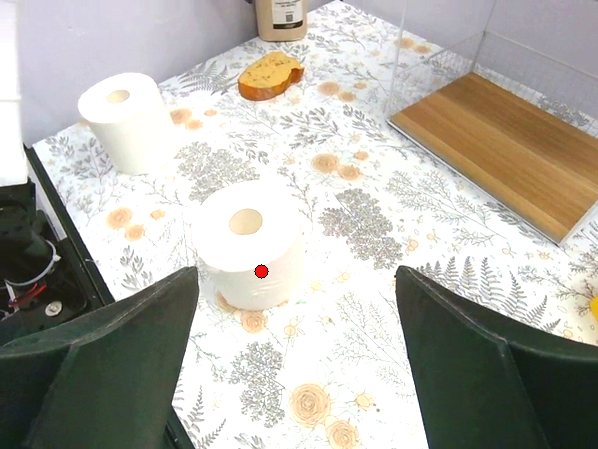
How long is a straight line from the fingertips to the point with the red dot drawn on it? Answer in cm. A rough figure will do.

20

